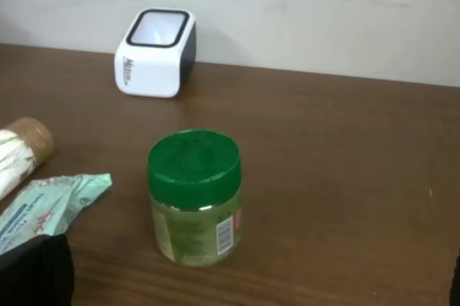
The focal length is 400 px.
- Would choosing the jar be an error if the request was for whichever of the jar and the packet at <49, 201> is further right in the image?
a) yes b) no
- b
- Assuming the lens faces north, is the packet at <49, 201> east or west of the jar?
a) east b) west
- b
